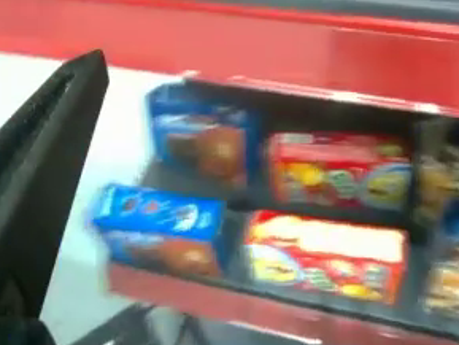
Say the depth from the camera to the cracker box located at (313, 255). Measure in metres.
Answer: around 0.534 meters
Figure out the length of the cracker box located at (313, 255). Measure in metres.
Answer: around 0.163 meters
